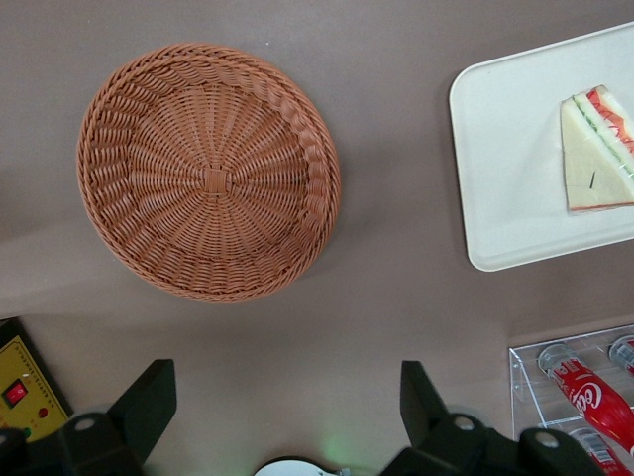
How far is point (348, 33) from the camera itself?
16.63 inches

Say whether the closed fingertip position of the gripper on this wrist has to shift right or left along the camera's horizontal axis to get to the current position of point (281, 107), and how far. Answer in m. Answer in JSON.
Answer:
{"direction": "left", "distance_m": 0.030}

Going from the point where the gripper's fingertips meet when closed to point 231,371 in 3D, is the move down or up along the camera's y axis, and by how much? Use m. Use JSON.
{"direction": "down", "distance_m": 0.145}

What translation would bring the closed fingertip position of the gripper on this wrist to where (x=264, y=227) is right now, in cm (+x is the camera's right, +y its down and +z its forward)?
(-5.9, -7.2, 32.7)

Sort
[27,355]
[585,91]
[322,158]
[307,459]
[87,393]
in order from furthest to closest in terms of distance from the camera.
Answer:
[307,459] > [87,393] > [27,355] > [585,91] > [322,158]

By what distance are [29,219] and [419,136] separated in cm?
50.7

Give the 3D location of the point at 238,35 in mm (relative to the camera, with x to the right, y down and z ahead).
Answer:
(-90, -229, 421)

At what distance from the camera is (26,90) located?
43.7 cm

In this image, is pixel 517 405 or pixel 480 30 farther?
pixel 517 405

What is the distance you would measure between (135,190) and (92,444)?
0.427 m

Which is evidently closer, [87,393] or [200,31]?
[200,31]

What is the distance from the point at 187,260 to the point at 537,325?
513mm

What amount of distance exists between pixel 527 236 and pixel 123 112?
52.2cm

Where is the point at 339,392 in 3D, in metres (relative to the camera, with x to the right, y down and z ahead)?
(0.031, 0.237, 0.611)

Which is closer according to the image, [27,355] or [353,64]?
[353,64]

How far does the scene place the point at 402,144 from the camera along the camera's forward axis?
46.7cm

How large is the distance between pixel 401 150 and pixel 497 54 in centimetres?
14.8

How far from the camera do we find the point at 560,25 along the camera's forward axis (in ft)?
1.389

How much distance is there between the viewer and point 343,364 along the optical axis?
0.590 meters

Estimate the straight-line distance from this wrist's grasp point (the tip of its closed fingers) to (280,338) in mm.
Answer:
419

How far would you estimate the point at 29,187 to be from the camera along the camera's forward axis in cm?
47.8

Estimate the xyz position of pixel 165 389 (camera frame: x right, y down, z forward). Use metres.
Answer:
(-0.057, 0.054, 0.142)

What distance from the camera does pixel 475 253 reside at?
0.520 meters

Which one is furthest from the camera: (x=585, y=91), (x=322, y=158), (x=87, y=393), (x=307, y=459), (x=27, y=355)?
(x=307, y=459)

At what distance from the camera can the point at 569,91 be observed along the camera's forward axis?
1.470 feet

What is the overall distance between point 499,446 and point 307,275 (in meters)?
0.435

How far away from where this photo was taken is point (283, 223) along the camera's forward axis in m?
0.488
